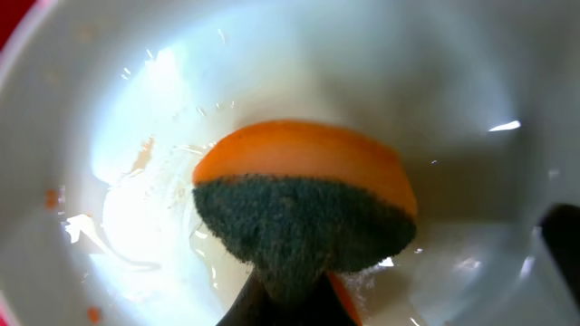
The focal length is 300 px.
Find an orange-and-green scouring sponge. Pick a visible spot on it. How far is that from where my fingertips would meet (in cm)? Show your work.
Where the fingertips would meet: pixel (287, 267), depth ≈ 9.5 cm
Orange-and-green scouring sponge: pixel (304, 197), depth ≈ 7.3 cm
Forward = object depth − fingertip depth = 7.3 − 9.5 = -2.2 cm
Right of the fingertips ≈ 0.5 cm
Down from the fingertips ≈ -2.5 cm
Total distance = √(forward² + right² + down²) = √((-2.2)² + 0.5² + (-2.5)²) = 3.4 cm
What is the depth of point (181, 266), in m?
0.109
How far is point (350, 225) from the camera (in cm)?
7.5
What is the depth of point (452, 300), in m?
0.115
